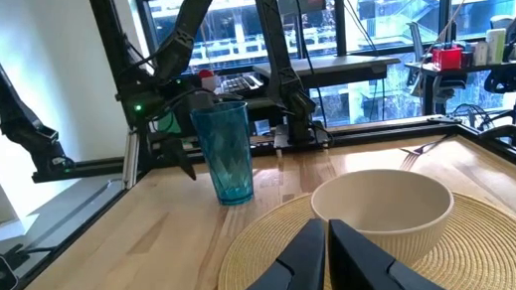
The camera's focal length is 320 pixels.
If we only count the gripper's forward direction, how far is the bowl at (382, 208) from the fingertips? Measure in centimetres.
26.2 cm
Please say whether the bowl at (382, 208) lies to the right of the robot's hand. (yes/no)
yes
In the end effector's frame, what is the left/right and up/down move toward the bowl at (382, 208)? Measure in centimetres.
right 9.1 cm, then down 12.1 cm
